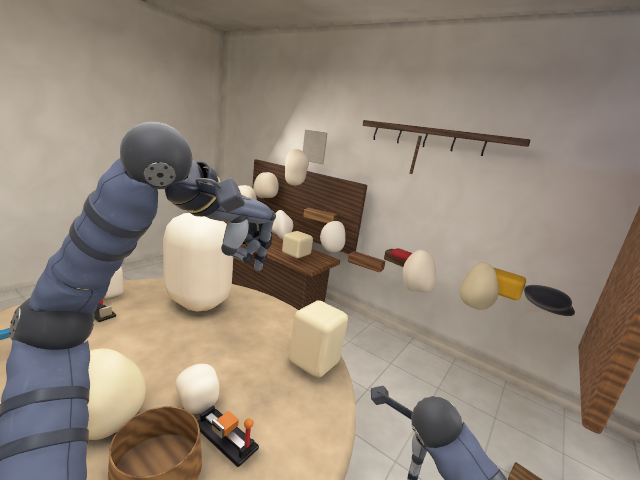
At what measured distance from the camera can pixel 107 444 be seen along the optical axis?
1.02 metres

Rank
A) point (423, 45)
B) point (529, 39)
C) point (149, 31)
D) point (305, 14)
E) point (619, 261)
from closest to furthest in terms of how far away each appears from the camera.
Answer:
point (619, 261), point (529, 39), point (423, 45), point (305, 14), point (149, 31)

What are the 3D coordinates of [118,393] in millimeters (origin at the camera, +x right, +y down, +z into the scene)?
(-605, 461, 1020)

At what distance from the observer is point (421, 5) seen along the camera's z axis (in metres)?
2.42

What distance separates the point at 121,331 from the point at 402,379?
1985mm

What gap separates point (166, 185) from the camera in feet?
1.23

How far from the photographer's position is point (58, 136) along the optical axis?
9.897 ft

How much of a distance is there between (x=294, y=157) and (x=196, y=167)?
8.969 feet

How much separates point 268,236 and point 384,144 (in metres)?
2.80

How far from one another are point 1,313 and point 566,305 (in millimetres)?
2990

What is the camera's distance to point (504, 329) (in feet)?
9.14

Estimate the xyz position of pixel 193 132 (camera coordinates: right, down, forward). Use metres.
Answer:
(-1.510, -1.283, 4.058)

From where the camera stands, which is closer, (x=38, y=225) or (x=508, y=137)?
(x=508, y=137)

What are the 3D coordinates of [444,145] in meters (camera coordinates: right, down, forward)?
(1.025, -0.778, 2.798)

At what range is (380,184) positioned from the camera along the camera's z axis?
125.68 inches

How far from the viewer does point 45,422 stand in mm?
391

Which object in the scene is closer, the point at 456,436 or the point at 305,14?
the point at 456,436

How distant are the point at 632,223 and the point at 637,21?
3.965ft

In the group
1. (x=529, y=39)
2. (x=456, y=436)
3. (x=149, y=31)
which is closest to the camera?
(x=456, y=436)

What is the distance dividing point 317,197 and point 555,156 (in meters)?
1.98

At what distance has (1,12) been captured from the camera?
8.286 feet

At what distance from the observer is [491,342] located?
2865mm
